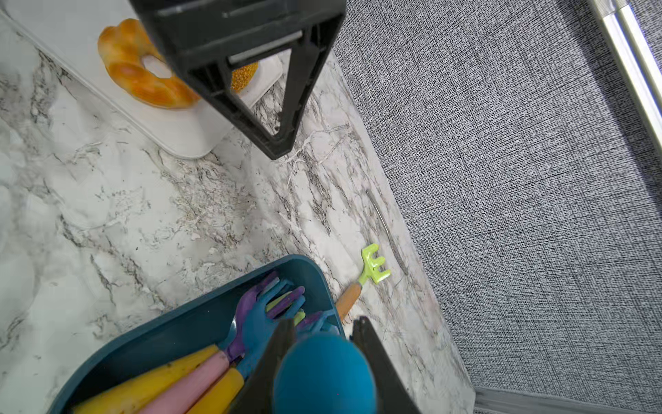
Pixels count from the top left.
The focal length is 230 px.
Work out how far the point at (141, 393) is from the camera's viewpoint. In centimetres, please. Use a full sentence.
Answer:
The point at (141, 393) lies at roughly 16.8 centimetres from the camera.
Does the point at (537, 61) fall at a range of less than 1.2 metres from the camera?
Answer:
yes
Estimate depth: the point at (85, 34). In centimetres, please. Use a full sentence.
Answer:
The estimated depth of the point at (85, 34) from the camera is 24.9 centimetres.
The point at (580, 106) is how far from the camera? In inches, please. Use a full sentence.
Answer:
Measured from the camera, the point at (580, 106) is 18.4 inches away.
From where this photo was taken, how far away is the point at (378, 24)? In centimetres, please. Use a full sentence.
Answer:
The distance between the lens and the point at (378, 24) is 63.8 centimetres.
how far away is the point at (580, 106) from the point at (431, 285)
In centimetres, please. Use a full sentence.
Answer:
The actual distance between the point at (431, 285) and the point at (580, 106) is close to 50.4 centimetres.
